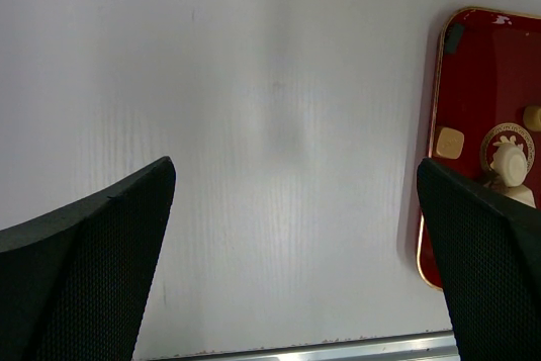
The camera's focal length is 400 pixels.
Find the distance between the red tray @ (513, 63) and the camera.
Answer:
35.2cm.
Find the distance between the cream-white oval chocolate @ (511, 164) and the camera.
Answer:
34.1cm.
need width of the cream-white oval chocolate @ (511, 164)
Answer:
2.9cm.
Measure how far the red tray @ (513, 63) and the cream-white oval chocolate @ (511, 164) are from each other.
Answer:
9.0cm.
